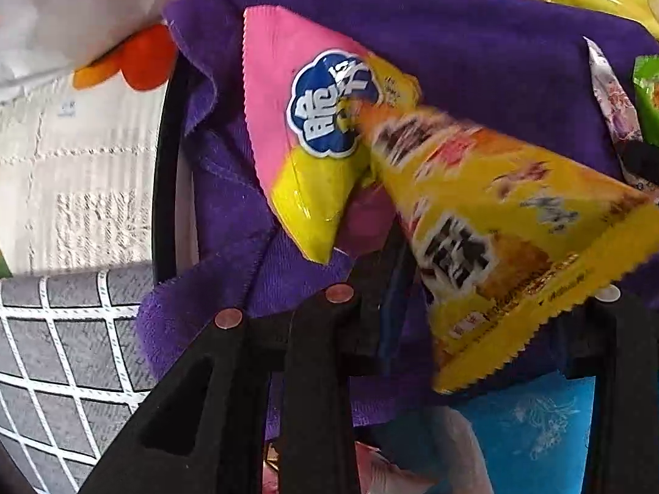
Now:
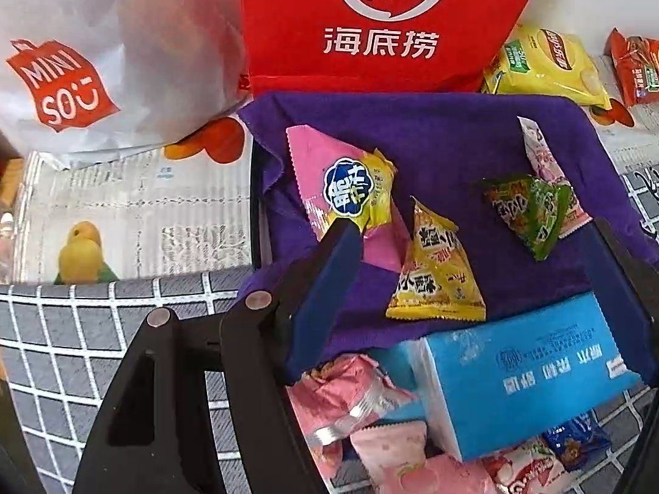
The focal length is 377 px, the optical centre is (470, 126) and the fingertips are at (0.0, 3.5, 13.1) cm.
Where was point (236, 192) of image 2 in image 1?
[152, 137]
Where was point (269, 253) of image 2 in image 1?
[193, 241]
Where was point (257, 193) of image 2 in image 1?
[176, 140]
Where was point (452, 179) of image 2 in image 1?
[493, 117]
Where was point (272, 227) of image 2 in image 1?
[199, 196]
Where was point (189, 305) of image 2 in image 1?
[84, 323]
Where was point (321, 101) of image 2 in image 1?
out of view
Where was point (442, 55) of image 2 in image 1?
out of view
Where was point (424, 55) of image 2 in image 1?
out of view
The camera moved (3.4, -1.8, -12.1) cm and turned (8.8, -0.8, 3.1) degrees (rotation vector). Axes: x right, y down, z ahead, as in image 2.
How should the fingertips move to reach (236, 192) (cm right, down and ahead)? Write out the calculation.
Match in image 1: (152, 137)
Lens distortion: too large to triangulate
Estimated depth ≈ 26.5 cm
Right of the camera ≈ -19.4 cm
Down from the camera ≈ 5.4 cm
From the fingertips = (right, down, depth) − fingertips = (-19.4, 5.4, 26.5) − (0.0, 3.5, 13.1) = (-19.4, 1.9, 13.4) cm
Between the fingers? no
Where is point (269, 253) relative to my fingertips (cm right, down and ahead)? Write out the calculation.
Match in image 1: (193, 241)
Lens distortion: too large to triangulate
Estimated depth ≈ 23.5 cm
Right of the camera ≈ -14.6 cm
Down from the camera ≈ 9.2 cm
From the fingertips = (right, down, depth) − fingertips = (-14.6, 9.2, 23.5) − (0.0, 3.5, 13.1) = (-14.6, 5.7, 10.4) cm
Between the fingers? no
